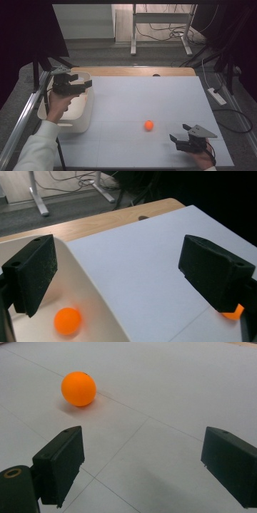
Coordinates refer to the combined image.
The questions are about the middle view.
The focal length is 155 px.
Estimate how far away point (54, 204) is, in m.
1.661
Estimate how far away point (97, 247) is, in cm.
39.6
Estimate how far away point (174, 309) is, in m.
0.315
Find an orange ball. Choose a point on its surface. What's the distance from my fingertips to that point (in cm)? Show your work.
Where the fingertips would meet: pixel (115, 250), depth: about 10.8 cm
Orange ball: pixel (68, 320), depth: about 25.1 cm
Ahead = object depth - fingertip depth = 25.1 - 10.8 = 14.3 cm
Right of the fingertips: about -7.0 cm
Down from the fingertips: about 10.9 cm
Straight-line distance = sqrt(ahead^2 + right^2 + down^2) = sqrt(14.3^2 + (-7.0)^2 + 10.9^2) = 19.3 cm
